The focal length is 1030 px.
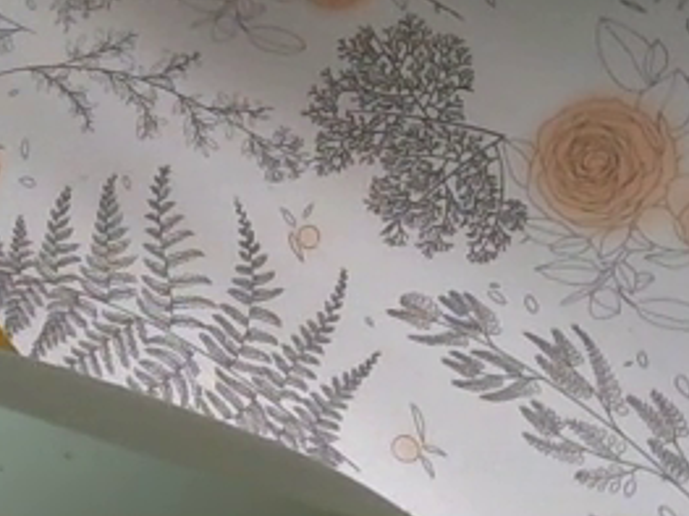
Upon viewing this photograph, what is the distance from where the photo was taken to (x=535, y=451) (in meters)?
0.315

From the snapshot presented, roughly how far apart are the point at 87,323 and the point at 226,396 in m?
0.056

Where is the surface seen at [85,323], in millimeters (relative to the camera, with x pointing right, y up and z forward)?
(-90, -23, 348)

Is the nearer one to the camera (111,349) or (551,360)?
(551,360)

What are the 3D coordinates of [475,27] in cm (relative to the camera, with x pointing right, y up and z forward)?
(4.0, 7.3, 33.3)

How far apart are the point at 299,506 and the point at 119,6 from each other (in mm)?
316

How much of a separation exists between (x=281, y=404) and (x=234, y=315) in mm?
33

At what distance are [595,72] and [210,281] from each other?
0.137 m

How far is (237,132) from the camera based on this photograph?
34.5 centimetres

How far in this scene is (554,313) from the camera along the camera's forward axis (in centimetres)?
31.9

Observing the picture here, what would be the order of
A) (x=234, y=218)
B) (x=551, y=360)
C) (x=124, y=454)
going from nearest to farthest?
1. (x=124, y=454)
2. (x=551, y=360)
3. (x=234, y=218)

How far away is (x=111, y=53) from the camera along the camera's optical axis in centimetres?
35.8

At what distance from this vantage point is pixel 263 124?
34.3 centimetres

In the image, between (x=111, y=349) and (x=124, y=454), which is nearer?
(x=124, y=454)

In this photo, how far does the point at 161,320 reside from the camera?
13.49 inches

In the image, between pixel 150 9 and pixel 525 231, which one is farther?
pixel 150 9

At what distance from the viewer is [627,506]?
308 millimetres

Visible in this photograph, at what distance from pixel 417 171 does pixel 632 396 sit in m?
0.092

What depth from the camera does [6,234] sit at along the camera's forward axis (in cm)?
35.8

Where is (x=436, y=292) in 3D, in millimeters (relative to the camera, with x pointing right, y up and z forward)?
(27, -11, 326)

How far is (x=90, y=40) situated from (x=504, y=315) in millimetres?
173

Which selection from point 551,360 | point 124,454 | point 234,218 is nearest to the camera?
point 124,454

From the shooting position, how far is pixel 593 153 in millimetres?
322
